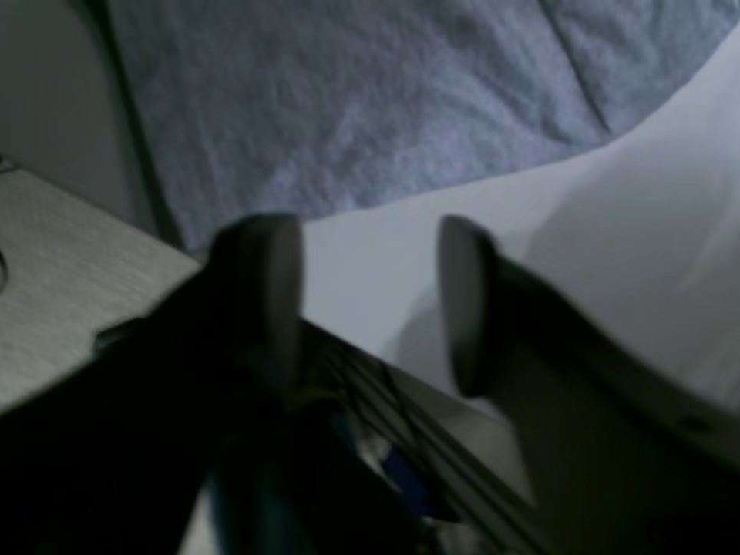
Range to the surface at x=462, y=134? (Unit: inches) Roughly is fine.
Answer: about 8 in
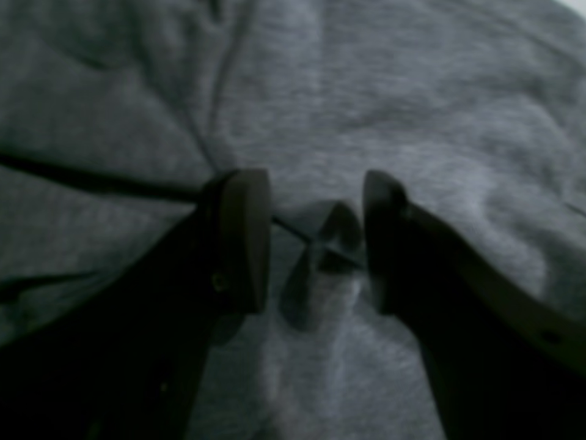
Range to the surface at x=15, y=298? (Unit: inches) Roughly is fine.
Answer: about 4 in
